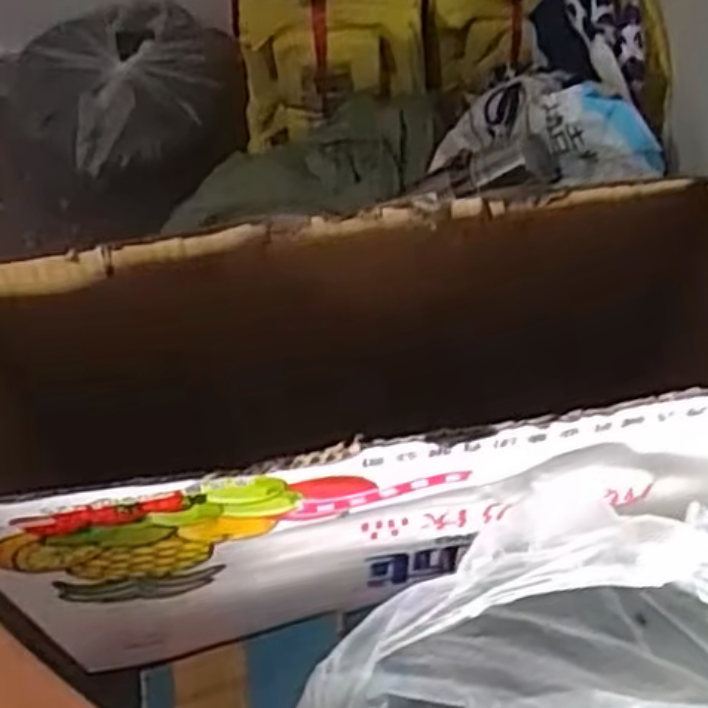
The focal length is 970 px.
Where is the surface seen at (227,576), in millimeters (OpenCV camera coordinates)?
(-61, 107, 467)

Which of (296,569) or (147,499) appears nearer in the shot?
(147,499)

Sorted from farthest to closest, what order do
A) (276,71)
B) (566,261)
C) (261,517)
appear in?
1. (276,71)
2. (566,261)
3. (261,517)

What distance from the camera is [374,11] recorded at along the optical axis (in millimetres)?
1176

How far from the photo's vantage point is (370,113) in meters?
1.274

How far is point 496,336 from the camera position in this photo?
0.501 m

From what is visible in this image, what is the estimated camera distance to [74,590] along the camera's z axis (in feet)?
1.473

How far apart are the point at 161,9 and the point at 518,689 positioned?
1544 millimetres

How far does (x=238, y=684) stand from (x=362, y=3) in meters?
0.878

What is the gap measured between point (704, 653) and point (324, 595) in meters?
0.191

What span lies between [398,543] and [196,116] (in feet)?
4.169

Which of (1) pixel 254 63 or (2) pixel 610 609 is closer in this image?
(2) pixel 610 609

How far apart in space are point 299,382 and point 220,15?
148.2 cm

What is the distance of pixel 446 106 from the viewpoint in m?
1.289

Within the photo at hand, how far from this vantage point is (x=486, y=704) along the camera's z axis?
1.337ft

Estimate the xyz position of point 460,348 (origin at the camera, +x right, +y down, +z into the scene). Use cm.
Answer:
(5.6, -0.3, 50.8)

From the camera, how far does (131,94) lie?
5.227ft

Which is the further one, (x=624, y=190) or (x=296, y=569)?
(x=296, y=569)

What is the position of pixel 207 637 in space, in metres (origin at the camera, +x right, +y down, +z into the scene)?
(-0.082, 0.159, 0.545)

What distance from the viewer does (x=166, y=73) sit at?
5.309ft

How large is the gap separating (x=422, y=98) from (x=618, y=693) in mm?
979

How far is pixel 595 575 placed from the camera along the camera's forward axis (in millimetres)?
391

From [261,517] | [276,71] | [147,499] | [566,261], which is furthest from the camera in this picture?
[276,71]
